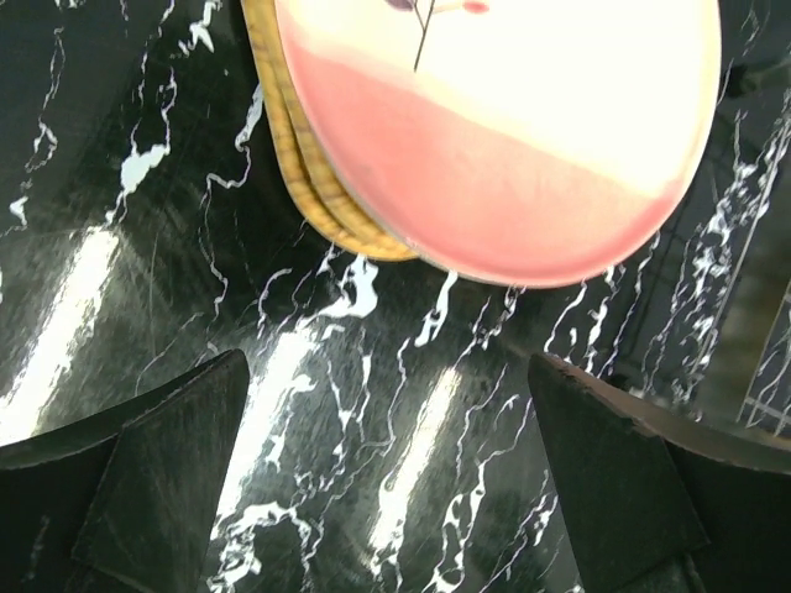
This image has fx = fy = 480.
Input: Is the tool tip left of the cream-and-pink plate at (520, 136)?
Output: Yep
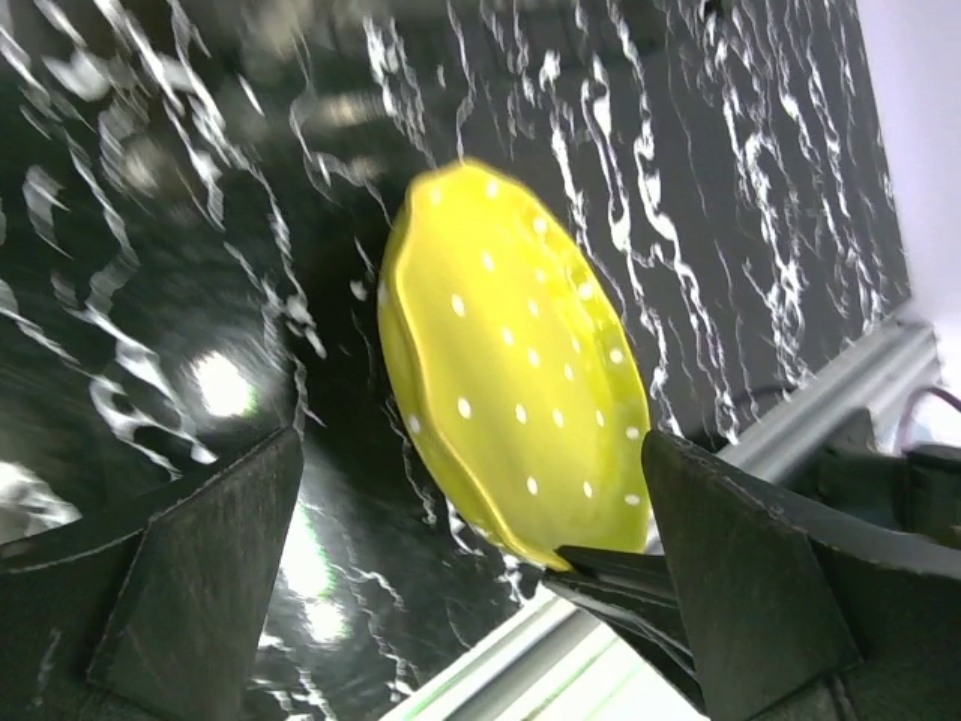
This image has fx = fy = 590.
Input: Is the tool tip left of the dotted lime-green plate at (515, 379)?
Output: Yep
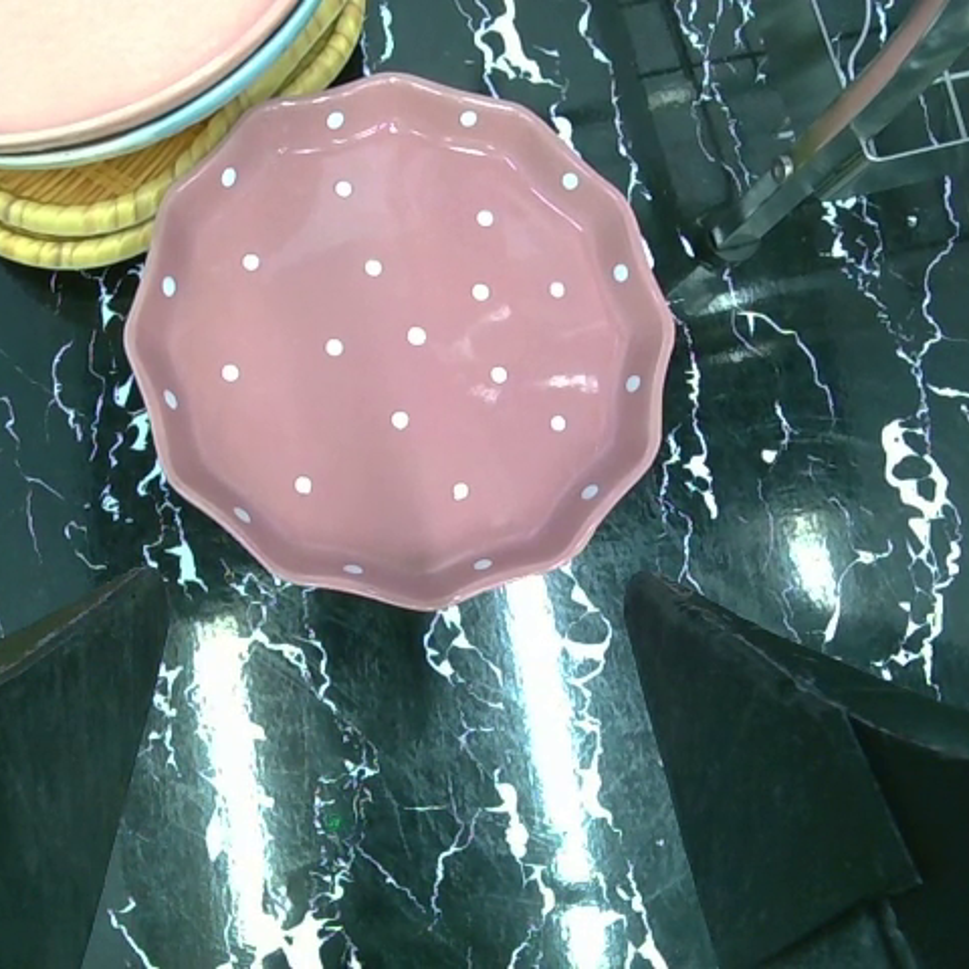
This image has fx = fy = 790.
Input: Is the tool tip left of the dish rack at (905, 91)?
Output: Yep
